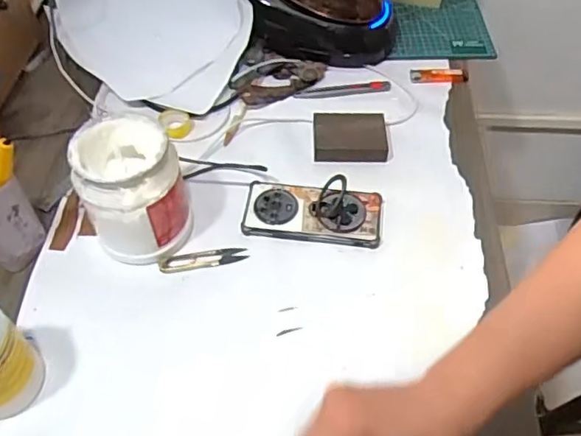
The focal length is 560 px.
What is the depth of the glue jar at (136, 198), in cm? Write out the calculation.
Edges: (109, 116), (151, 264)
Physical span ~ 17.4 cm
Apparent span = sqrt((151 - 109)**2 + (264 - 116)**2) = 154 px
Distance = focal length * physical span / apparent span = 560 * 17.4 / 154 = 63.3 cm
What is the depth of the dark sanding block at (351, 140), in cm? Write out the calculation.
Edges: (313, 138), (387, 139)
Physical span ~ 10.7 cm
Apparent span = sqrt((387 - 313)**2 + (139 - 138)**2) = 74 px
Distance = focal length * physical span / apparent span = 560 * 10.7 / 74 = 81.0 cm
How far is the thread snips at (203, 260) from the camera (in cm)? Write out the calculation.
Edges: (159, 268), (247, 255)
Physical span ~ 10.6 cm
Apparent span = sqrt((247 - 159)**2 + (268 - 255)**2) = 89 px
Distance = focal length * physical span / apparent span = 560 * 10.6 / 89 = 66.7 cm
